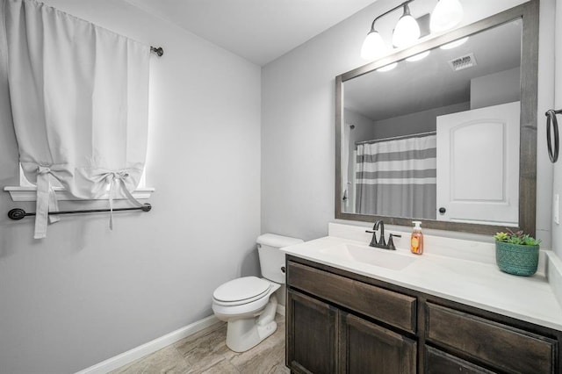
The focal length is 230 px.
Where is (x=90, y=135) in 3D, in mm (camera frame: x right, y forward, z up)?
(-1197, 1457, 323)

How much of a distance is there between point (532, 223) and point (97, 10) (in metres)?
2.74

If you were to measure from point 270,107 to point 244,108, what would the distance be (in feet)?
0.88

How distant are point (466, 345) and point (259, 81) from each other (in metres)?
2.54

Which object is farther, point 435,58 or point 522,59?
point 435,58

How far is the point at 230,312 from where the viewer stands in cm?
162

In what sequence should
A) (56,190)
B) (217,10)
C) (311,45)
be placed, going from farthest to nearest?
1. (311,45)
2. (217,10)
3. (56,190)

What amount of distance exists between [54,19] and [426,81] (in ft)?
7.29

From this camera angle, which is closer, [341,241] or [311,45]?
[341,241]

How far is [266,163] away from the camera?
2428 millimetres

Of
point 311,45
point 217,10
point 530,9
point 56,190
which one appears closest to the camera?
point 530,9

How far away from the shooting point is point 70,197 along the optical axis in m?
1.40

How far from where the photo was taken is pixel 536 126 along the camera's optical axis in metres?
1.07

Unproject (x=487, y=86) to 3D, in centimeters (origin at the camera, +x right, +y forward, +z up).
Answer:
(108, 120, 52)

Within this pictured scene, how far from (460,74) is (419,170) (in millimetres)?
570

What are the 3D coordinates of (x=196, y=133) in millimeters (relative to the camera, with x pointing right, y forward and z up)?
(-733, 2002, 459)

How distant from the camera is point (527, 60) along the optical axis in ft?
3.57

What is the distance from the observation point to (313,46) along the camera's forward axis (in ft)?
6.53

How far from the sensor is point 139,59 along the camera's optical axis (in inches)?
64.6

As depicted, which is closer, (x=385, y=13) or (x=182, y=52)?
(x=385, y=13)

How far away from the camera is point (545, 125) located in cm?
103

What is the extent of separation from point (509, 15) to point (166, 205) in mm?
2358

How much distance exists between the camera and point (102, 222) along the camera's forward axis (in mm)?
1532
